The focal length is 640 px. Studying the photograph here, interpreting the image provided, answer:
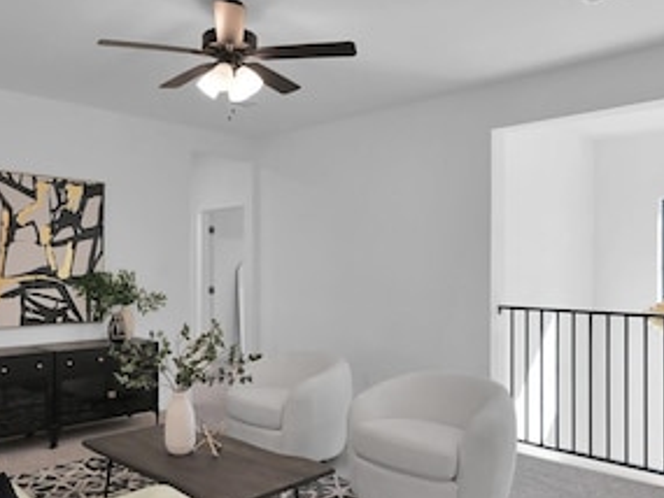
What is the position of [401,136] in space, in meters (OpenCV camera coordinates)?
(0.55, -0.92, 5.38)

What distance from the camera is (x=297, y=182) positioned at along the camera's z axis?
613cm

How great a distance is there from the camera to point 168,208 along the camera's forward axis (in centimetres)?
571

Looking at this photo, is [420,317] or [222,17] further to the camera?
[420,317]

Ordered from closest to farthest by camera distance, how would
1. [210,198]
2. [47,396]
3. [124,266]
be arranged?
[47,396], [124,266], [210,198]

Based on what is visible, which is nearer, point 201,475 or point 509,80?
point 201,475

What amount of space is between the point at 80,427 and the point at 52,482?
124cm

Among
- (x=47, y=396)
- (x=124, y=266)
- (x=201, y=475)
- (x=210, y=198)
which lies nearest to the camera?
(x=201, y=475)

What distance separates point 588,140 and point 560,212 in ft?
3.60

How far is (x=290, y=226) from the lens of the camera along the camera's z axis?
20.3 feet

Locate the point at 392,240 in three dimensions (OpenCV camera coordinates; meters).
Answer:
(0.48, -0.06, 5.43)

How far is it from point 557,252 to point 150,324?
13.2 ft

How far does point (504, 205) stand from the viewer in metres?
5.17

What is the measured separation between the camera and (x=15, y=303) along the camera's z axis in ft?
15.3

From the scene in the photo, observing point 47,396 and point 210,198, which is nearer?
point 47,396

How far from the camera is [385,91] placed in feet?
16.3

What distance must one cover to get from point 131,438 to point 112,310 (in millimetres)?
1832

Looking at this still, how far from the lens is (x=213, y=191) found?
7.61m

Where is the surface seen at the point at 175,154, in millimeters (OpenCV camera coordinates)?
(-1450, -859, 5795)

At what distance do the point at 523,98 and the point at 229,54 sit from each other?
7.93 ft

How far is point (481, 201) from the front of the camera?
16.1 feet

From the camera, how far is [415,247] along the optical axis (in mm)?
5280

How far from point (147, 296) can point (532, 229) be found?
354 centimetres
